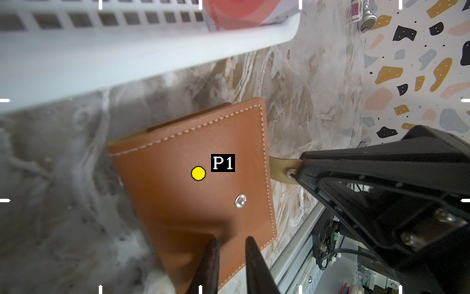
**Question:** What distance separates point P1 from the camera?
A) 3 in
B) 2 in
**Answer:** A

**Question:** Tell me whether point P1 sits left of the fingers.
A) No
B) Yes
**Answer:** B

